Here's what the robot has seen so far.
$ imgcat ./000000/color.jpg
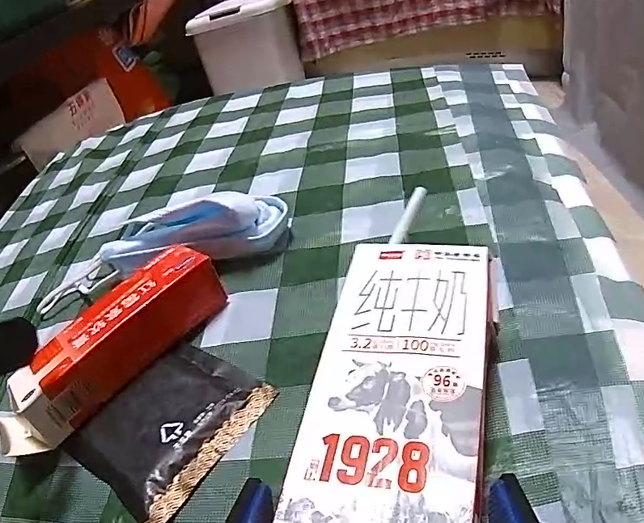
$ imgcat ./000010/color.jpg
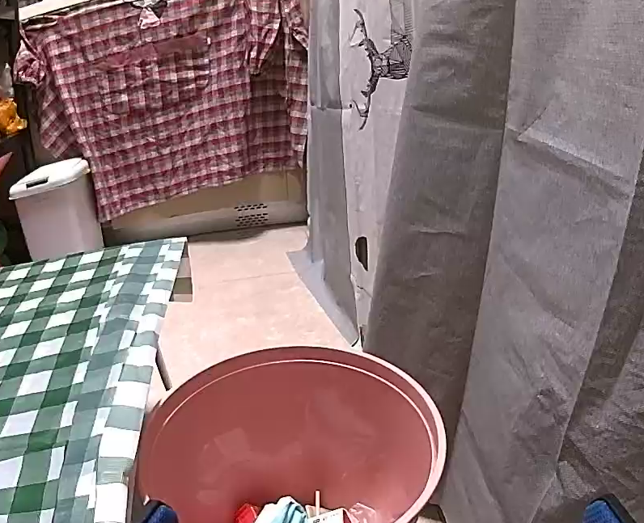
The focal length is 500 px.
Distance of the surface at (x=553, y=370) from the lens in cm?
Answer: 29.8 cm
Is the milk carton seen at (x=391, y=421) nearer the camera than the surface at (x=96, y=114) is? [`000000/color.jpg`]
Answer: Yes
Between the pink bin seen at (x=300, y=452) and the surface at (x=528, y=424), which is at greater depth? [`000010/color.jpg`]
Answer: The pink bin seen at (x=300, y=452)
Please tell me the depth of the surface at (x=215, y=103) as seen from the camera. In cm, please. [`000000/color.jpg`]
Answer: 46.9 cm
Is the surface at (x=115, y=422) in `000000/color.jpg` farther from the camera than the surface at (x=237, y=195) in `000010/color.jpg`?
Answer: No
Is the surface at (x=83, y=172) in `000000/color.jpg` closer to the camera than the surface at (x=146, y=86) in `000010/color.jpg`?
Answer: Yes
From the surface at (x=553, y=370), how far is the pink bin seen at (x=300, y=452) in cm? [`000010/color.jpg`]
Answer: 30.4 cm
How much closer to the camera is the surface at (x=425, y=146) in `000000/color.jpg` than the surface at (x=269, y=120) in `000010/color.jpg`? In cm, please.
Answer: 110.3 cm
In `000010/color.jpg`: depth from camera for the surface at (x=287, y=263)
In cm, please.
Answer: 133.8 cm
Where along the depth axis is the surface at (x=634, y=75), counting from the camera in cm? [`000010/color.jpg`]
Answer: 21.1 cm
